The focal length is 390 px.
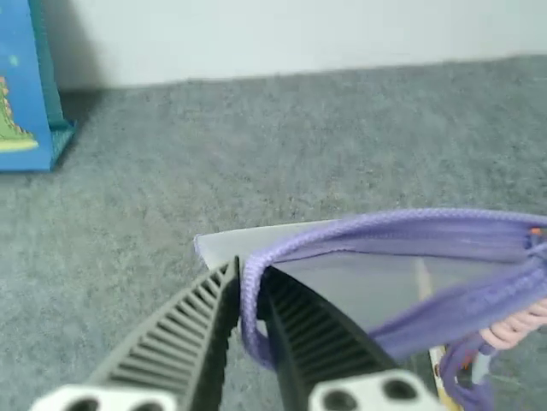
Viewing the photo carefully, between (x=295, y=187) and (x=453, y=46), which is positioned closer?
(x=295, y=187)

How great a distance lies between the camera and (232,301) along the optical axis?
0.385 ft

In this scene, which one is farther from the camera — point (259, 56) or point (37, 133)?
point (259, 56)

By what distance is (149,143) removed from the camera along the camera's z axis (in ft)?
1.386

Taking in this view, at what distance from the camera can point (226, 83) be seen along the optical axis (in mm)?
487

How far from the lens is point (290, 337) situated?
95 millimetres

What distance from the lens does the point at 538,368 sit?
0.859ft

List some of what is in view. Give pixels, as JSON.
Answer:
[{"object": "pouch", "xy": [367, 274]}]

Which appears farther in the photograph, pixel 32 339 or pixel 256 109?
pixel 256 109

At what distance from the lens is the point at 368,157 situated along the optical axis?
0.392 m

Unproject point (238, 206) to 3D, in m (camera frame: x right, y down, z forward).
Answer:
(-0.032, 0.000, 0.362)

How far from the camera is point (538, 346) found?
0.888ft

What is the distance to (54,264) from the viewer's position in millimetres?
332

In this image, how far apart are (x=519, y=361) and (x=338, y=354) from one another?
24.7cm

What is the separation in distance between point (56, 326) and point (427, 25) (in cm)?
49.2

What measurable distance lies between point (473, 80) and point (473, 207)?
0.199 metres

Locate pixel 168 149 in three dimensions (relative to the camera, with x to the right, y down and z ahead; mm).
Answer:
(-111, -62, 415)

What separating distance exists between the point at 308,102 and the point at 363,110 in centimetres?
6.5
